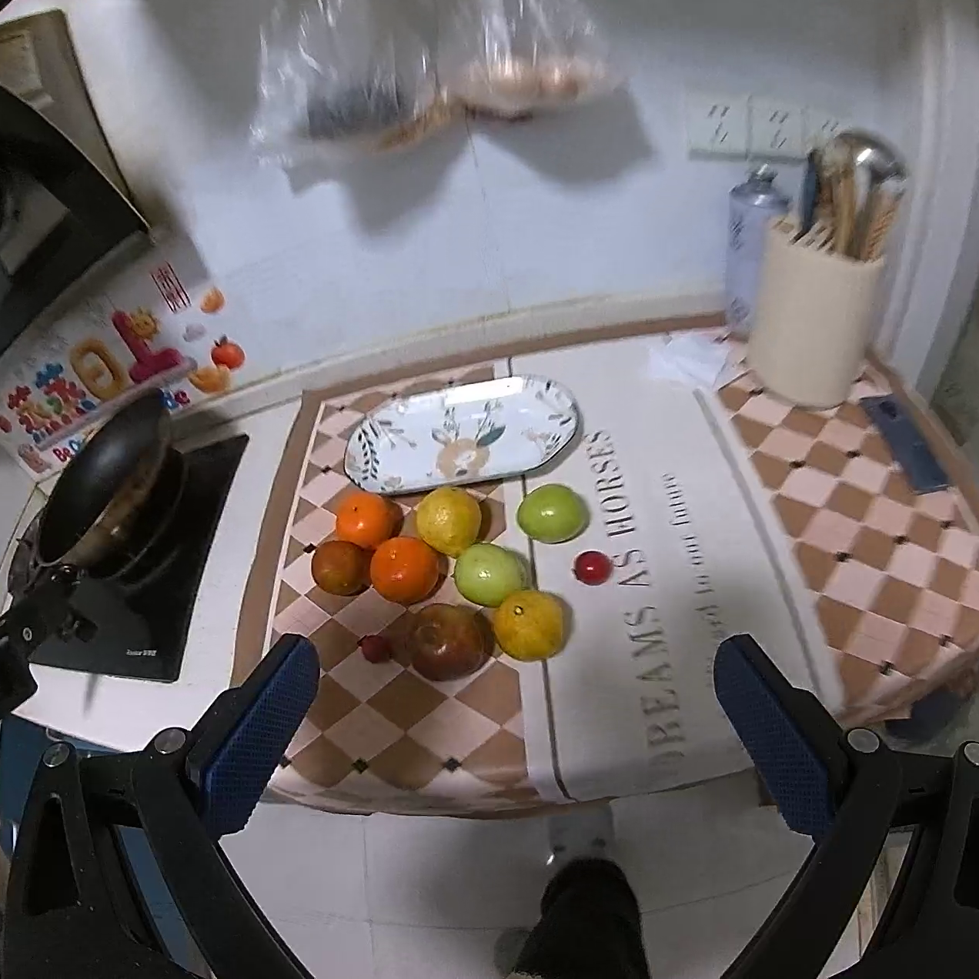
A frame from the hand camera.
### If a gripper can open just wide enough to grasp the oval white plate near x=500, y=428, can it open wide enough to grasp the lemon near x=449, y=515?
Yes

### Which would you need a bigger bag to carry, the oval white plate near x=500, y=428 or the lemon?
The oval white plate

### Which way should the camera turn, left or right, for the cream utensil holder near x=816, y=296 to leave the frame before whatever is at the centre of the current view does?
Left

